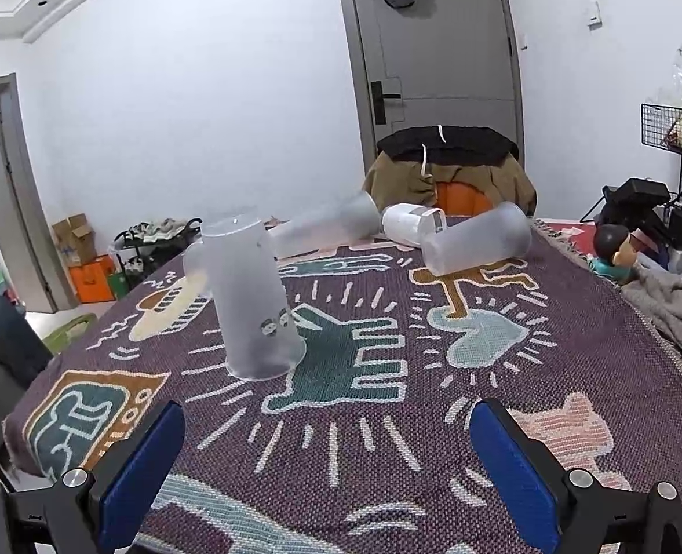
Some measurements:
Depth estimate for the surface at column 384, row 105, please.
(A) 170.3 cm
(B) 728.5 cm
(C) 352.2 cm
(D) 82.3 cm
A
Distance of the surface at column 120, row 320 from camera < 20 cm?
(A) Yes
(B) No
B
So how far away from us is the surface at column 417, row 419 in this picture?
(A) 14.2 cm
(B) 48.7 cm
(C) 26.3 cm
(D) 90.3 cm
C
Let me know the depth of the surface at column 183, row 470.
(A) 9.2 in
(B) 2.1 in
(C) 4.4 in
A
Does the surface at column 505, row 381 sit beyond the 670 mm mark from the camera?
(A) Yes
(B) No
B
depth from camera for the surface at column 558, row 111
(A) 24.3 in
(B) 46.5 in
B
